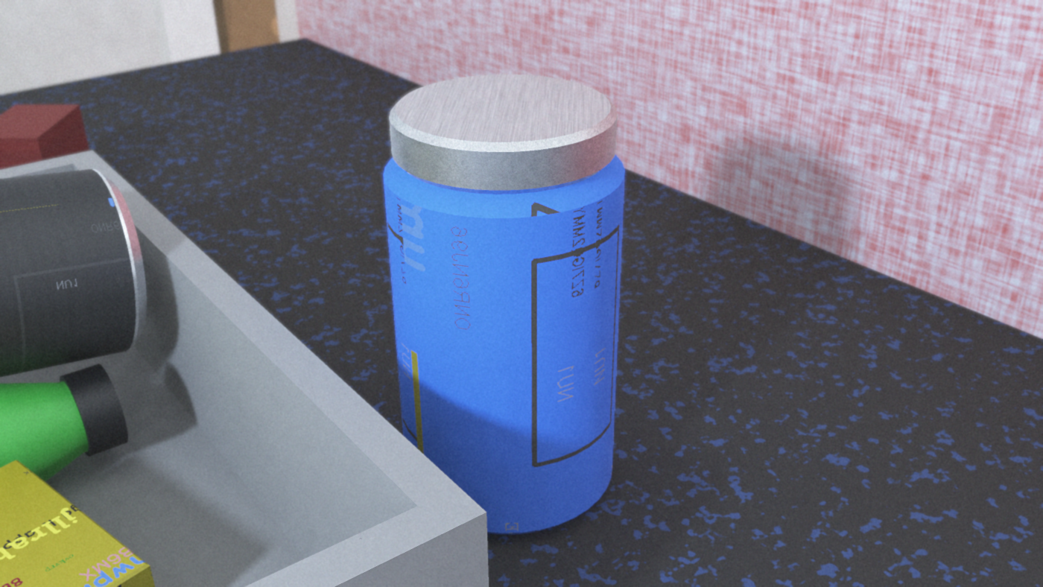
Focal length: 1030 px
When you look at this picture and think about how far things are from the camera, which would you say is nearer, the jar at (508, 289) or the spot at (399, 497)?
The spot at (399, 497).
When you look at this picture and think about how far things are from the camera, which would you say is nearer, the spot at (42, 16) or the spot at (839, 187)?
The spot at (839, 187).
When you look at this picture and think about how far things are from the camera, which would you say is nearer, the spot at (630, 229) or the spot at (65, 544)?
The spot at (65, 544).
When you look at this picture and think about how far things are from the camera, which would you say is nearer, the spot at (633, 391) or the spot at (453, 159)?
The spot at (453, 159).
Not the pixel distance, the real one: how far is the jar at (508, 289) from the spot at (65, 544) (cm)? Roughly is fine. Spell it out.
Fourteen centimetres.
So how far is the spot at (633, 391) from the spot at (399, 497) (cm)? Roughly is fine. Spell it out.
Eighteen centimetres.
